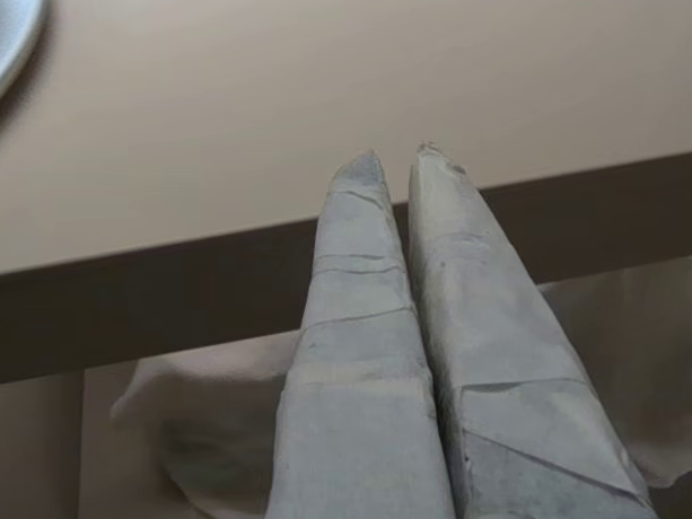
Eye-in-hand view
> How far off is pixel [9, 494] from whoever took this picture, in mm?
approximately 532 millimetres
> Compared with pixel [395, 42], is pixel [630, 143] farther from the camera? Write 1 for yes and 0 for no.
0
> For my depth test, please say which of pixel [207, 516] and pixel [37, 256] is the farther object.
pixel [207, 516]
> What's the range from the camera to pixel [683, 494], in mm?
approximately 716 millimetres
